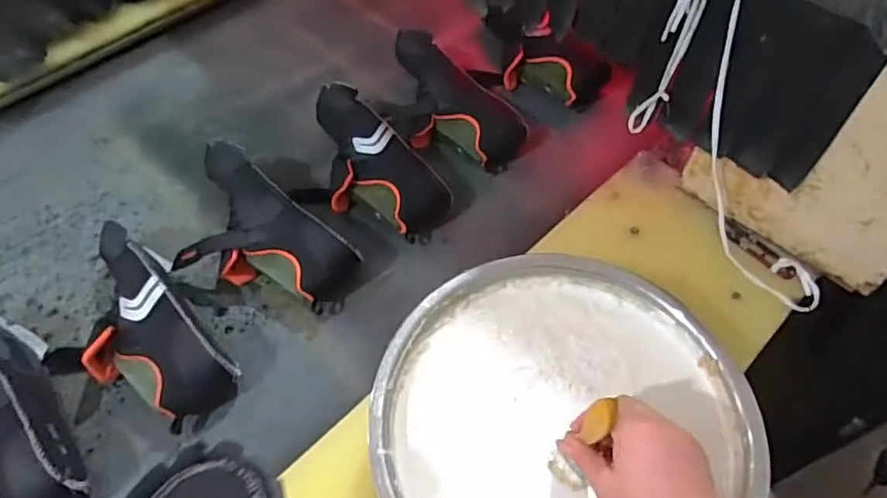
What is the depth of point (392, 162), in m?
0.800
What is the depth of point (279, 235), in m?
0.712
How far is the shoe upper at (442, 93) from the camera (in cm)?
91.3
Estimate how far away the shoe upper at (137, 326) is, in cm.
69.1
